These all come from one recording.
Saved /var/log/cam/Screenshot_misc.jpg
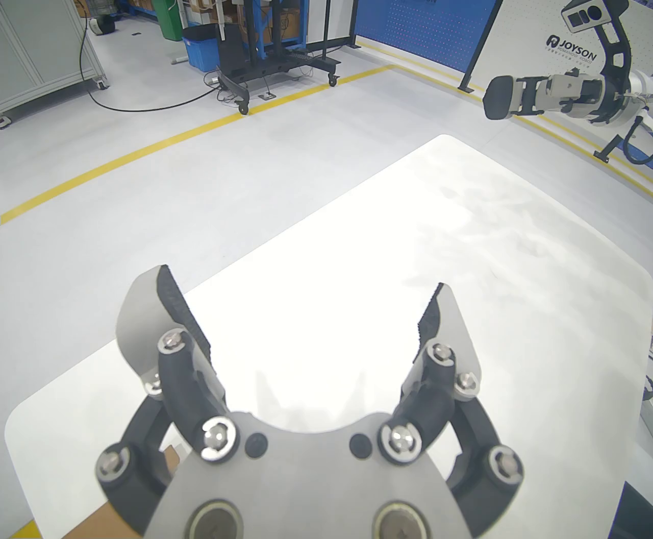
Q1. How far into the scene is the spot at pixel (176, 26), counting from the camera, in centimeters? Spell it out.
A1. Two hundred sixty-two centimetres.

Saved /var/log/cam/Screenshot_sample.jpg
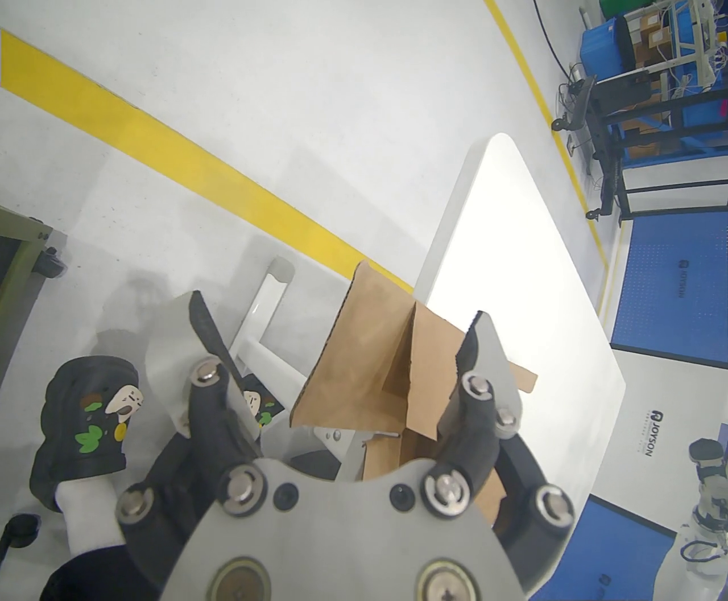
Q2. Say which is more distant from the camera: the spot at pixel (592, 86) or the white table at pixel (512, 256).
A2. The spot at pixel (592, 86).

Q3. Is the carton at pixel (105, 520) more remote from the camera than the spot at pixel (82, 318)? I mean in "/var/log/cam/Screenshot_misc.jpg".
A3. No.

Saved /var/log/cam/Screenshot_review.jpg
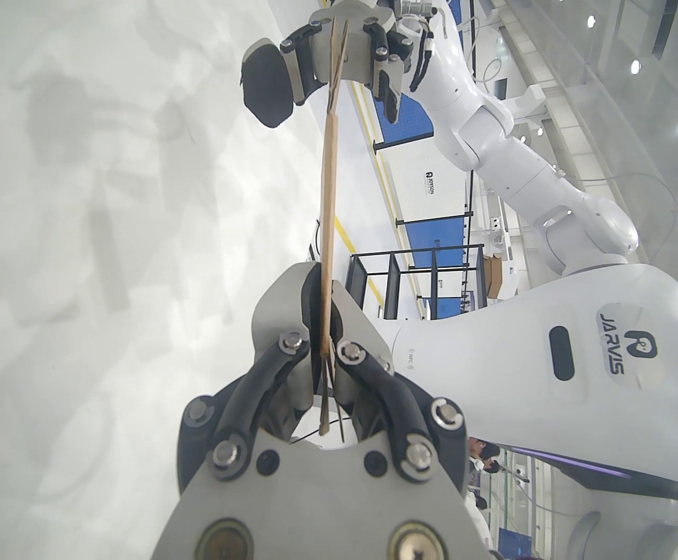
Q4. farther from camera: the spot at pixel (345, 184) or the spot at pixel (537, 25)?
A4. The spot at pixel (537, 25).

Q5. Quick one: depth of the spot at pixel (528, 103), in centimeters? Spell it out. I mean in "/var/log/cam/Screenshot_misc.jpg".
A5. Thirty-two centimetres.

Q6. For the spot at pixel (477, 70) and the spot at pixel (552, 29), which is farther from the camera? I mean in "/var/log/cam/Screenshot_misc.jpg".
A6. The spot at pixel (477, 70).

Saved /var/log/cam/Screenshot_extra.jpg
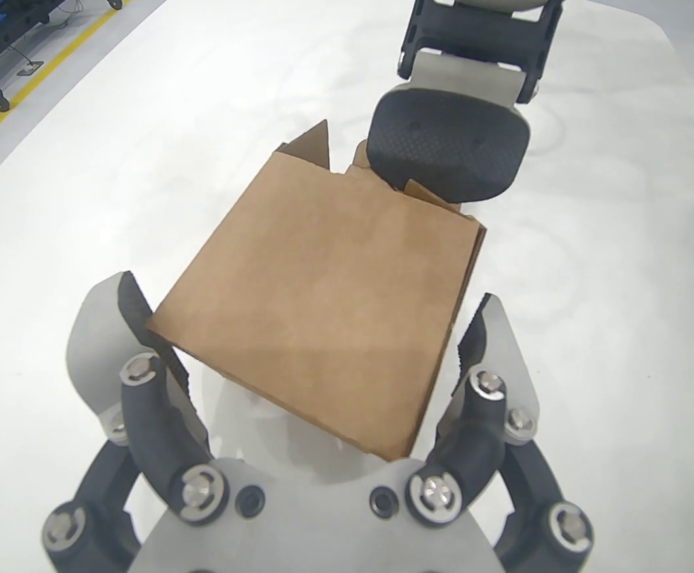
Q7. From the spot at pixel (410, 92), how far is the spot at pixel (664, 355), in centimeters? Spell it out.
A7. Twenty centimetres.

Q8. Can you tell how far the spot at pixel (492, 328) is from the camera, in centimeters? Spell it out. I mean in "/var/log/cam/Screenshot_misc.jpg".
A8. Thirty-six centimetres.

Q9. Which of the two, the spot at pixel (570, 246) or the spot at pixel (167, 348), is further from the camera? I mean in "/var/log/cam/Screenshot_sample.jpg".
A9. The spot at pixel (570, 246).

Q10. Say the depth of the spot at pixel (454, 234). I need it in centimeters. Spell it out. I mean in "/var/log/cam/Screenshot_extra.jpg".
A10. Eleven centimetres.

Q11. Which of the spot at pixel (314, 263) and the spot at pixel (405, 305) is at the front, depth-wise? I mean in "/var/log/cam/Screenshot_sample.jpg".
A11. The spot at pixel (405, 305).

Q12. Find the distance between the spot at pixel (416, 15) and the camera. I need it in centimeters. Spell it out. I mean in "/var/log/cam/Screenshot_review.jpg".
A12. Twenty-two centimetres.

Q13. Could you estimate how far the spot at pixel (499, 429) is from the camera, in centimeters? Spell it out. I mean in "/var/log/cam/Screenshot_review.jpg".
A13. Thirty-five centimetres.

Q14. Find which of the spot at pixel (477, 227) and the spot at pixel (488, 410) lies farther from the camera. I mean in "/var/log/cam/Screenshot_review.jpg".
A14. The spot at pixel (477, 227).

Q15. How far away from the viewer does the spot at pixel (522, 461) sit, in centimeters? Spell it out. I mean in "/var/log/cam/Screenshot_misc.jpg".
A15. Twenty-seven centimetres.

